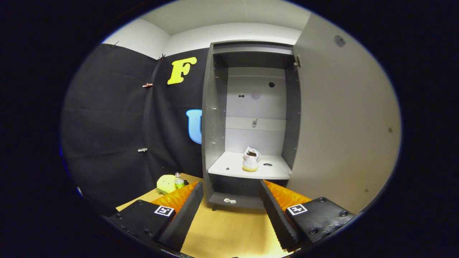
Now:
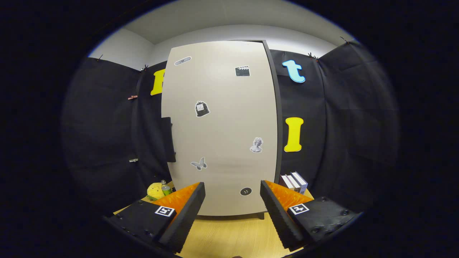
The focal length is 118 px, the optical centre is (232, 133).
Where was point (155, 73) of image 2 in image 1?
[173, 62]
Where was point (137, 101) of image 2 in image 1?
[152, 90]
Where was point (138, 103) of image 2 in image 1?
[152, 91]
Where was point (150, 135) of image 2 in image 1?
[163, 125]
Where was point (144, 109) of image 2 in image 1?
[159, 98]
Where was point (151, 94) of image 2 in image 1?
[168, 83]
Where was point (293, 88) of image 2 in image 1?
hidden
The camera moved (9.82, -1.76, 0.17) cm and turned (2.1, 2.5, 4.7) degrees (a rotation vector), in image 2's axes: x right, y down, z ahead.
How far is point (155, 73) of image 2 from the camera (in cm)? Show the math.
In image 1: (173, 62)
Lens distortion: too large to triangulate
Depth by eye ≈ 80.7 cm
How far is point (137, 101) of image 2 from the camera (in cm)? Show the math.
In image 1: (152, 90)
Lens distortion: too large to triangulate
Depth by eye ≈ 84.8 cm
